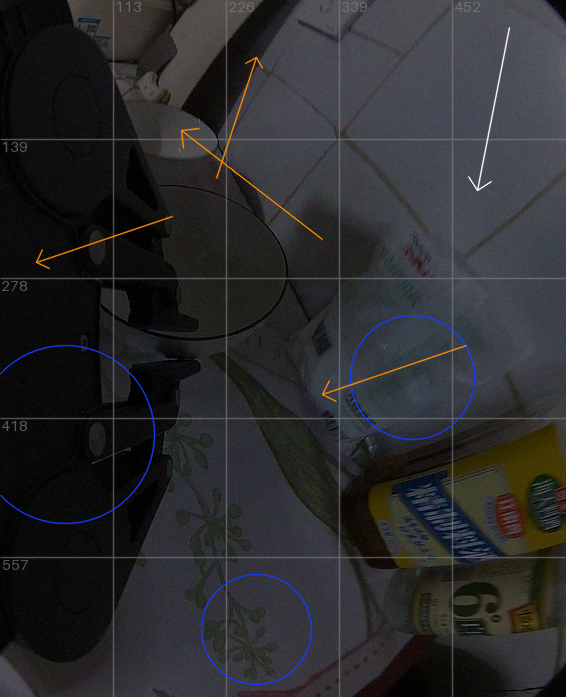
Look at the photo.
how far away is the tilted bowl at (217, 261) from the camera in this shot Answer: The tilted bowl at (217, 261) sits about 0.187 m away.
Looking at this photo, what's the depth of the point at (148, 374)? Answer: Roughly 0.092 m from the viewpoint.
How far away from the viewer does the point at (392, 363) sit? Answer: About 0.193 m.
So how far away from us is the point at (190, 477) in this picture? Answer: The point at (190, 477) sits about 0.176 m away.
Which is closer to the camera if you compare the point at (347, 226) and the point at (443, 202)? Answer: The point at (443, 202) is the nearer one.
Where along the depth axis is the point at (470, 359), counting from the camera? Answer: Around 0.167 m.
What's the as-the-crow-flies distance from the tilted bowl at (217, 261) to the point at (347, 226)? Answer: I'd say 0.127 m.
